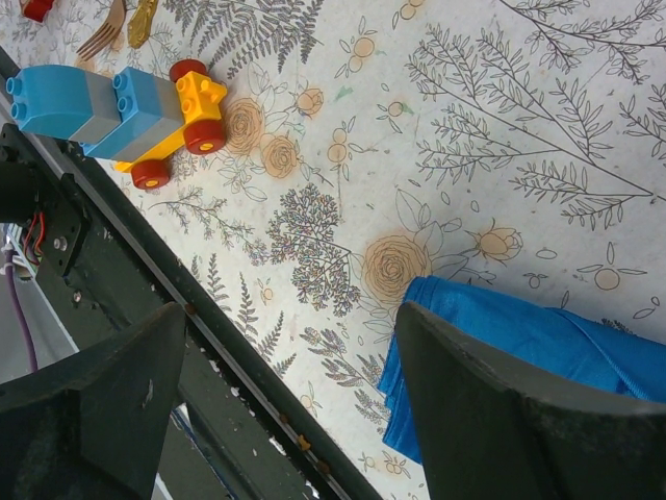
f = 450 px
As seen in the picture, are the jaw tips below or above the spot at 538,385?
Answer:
In the picture, the jaw tips are above the spot at 538,385.
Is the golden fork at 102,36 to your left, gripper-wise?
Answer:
yes
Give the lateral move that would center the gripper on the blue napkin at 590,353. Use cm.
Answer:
It's 12.3 centimetres to the right.
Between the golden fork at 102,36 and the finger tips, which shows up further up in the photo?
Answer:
In the photo, the golden fork at 102,36 appears further up.
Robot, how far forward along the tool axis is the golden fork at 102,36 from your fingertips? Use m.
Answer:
About 0.327 metres along the axis.
